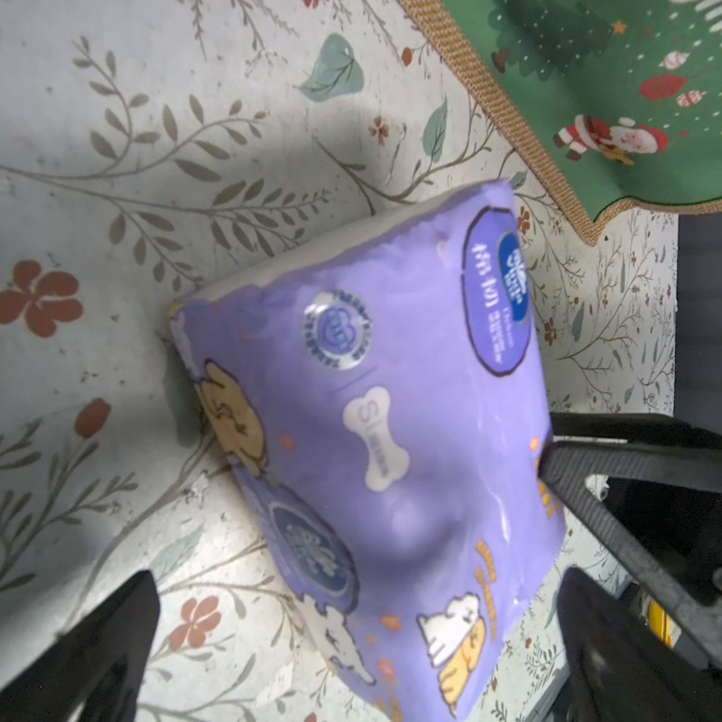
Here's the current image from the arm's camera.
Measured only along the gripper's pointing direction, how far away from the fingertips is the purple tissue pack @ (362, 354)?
Around 1.7cm forward.
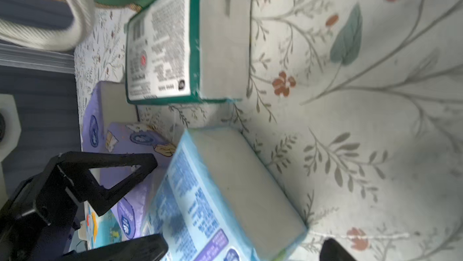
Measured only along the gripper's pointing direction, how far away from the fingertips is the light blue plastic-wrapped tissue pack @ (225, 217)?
Around 2.7cm forward.
